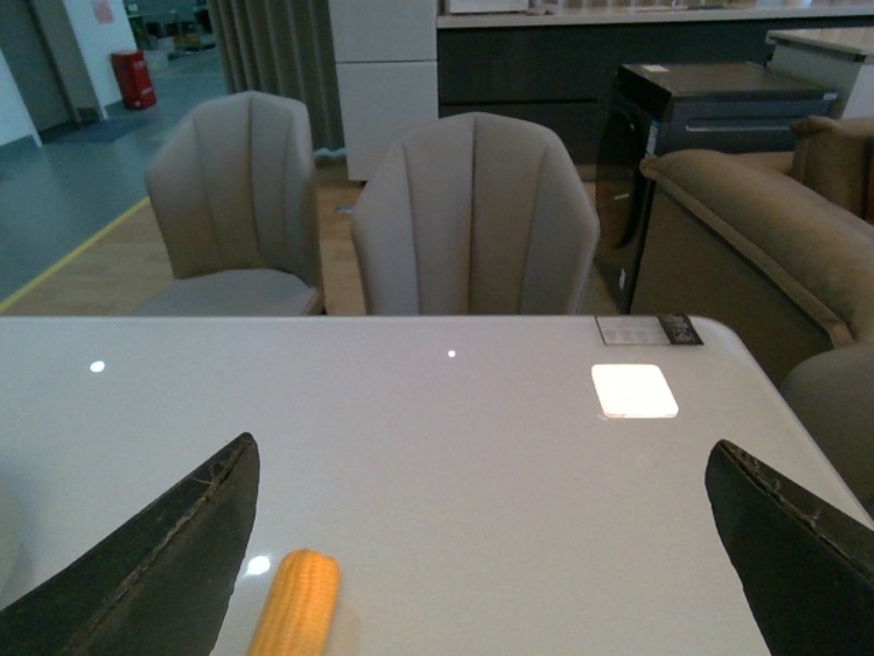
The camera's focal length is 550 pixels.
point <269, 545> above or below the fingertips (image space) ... below
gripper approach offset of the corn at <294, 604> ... 0.16 metres
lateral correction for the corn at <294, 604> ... left
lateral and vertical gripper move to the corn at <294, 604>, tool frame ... left: 0.11 metres; down: 0.28 metres
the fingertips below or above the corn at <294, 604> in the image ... above
